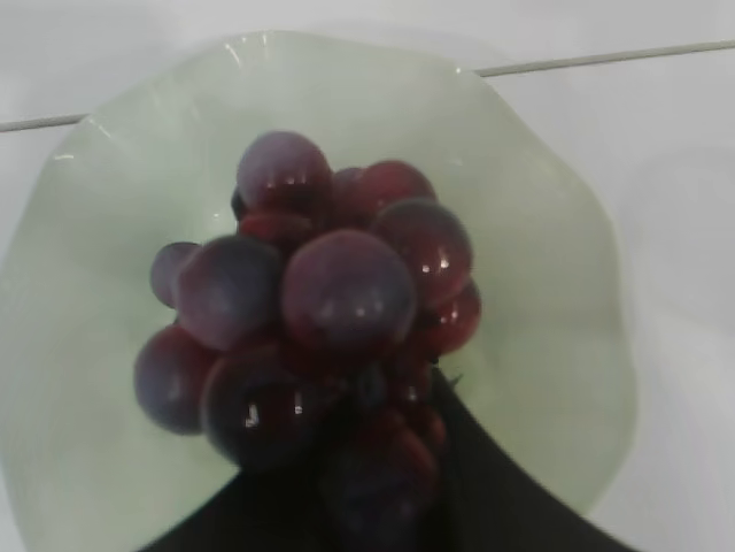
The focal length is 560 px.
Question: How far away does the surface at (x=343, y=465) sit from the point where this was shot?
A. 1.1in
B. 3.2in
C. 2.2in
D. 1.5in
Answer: B

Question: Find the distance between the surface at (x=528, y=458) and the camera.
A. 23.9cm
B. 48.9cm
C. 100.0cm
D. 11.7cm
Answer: A

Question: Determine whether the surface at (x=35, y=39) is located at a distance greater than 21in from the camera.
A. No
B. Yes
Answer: A

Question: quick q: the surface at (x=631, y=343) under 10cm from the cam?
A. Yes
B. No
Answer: B

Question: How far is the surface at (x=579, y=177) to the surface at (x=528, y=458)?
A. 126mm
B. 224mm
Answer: A

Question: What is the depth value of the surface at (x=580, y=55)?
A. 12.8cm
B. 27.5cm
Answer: B

